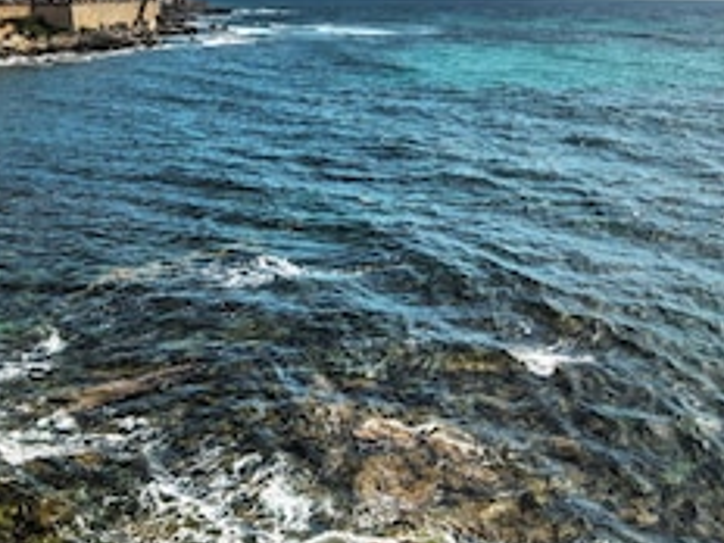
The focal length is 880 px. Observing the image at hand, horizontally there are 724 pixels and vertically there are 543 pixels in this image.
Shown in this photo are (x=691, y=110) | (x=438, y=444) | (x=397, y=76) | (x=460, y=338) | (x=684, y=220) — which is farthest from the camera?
(x=397, y=76)

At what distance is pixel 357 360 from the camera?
669 inches

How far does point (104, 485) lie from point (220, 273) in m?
9.33

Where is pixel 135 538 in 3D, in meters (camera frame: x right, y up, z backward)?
(-2.88, -3.31, -11.32)

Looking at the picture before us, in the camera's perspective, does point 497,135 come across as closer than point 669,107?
Yes

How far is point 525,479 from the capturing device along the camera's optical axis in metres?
13.9

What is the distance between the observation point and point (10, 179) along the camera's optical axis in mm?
29043

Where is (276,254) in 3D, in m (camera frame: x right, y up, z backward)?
(-2.30, 0.48, -23.05)

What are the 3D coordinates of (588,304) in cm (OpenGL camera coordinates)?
(448, -52, -2084)

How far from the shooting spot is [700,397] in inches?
671

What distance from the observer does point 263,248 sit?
77.3ft

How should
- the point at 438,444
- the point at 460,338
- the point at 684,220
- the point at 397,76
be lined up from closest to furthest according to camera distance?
the point at 438,444 → the point at 460,338 → the point at 684,220 → the point at 397,76

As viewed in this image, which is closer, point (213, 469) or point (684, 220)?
point (213, 469)

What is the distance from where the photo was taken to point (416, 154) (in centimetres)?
3778

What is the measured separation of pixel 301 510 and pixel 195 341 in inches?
217

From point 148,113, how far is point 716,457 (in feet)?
119

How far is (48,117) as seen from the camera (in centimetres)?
4297

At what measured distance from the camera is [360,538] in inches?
474

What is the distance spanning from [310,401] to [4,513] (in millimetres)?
5551

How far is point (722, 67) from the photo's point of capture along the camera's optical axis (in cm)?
8342

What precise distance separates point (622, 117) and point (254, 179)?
25.8 m

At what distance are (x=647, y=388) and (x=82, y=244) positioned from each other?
13.3m

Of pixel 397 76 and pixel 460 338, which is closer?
pixel 460 338
